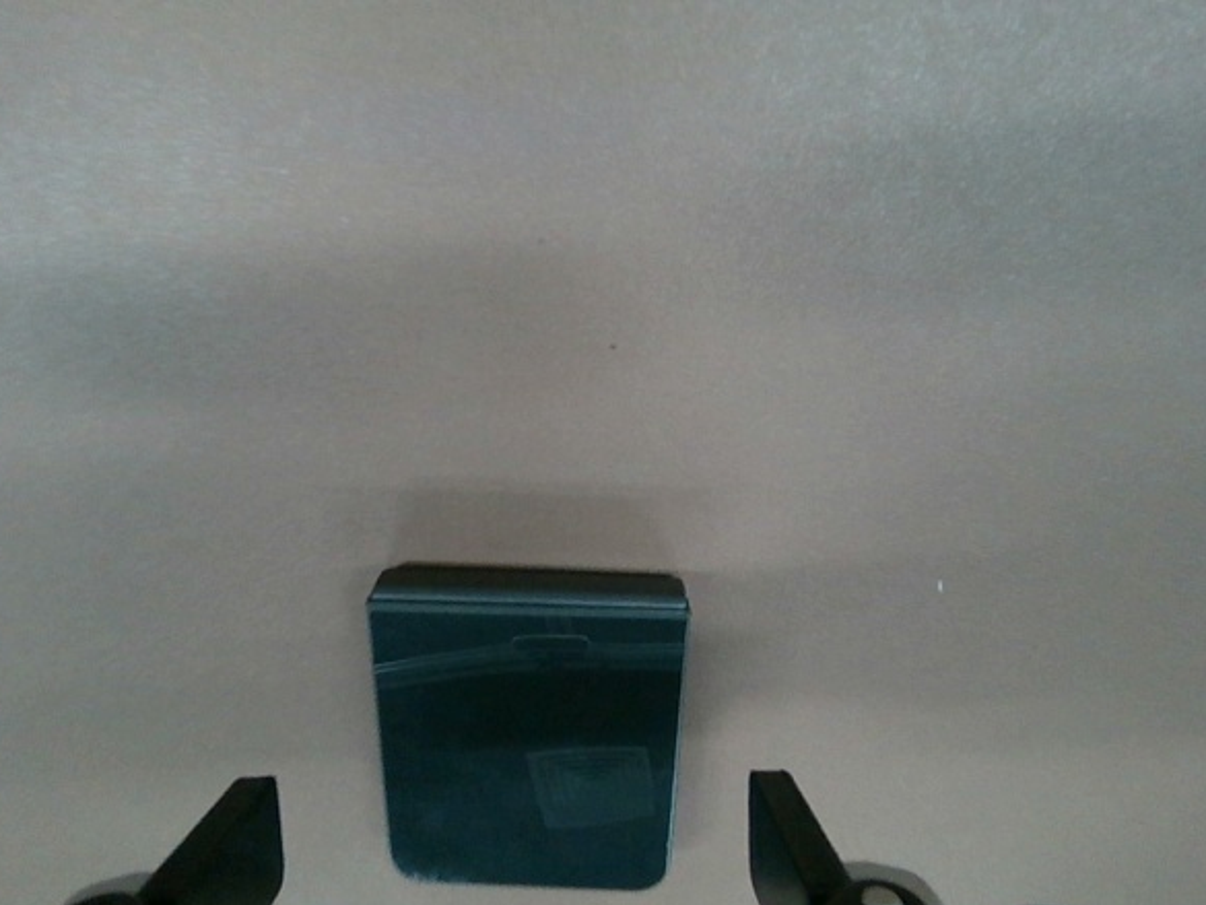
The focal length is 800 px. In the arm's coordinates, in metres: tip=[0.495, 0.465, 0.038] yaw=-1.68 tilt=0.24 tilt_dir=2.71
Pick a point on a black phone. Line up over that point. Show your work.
Black phone: at (528, 728)
Where the gripper would land: (525, 735)
Gap right in the image ≈ 0.001 m
Gap up in the image ≈ 0.002 m
Image right, in the arm's axes = (cos(yaw), sin(yaw)) = (cos(-1.68), sin(-1.68)) = (-0.109, -0.994)
Image up, in the arm's axes = (-sin(yaw), cos(yaw)) = (0.994, -0.109)
Move = gap right * image right + gap up * image up = 0.001 * (-0.109, -0.994) + 0.002 * (0.994, -0.109) = (0.002, -0.001) m
Goal = tip + move = (0.495, 0.465) + (0.002, -0.001) = (0.497, 0.464) m
Length of the move = sqrt(0.002^2 + (-0.001)^2) = 0.002 m
Lined up before moving (within 0.02 m)? 0.002 < 0.02, so yes
